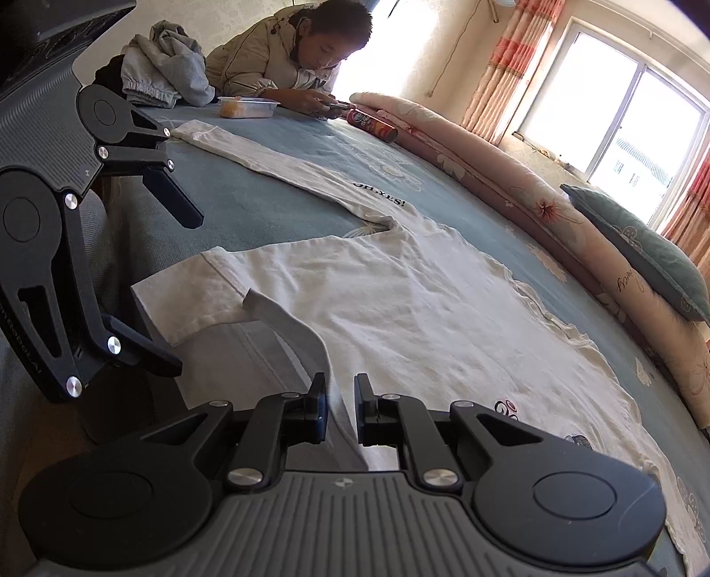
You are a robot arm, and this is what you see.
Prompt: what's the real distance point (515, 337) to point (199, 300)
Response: 33.6cm

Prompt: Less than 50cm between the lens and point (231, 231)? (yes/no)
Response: yes

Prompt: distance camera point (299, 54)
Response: 78.9cm

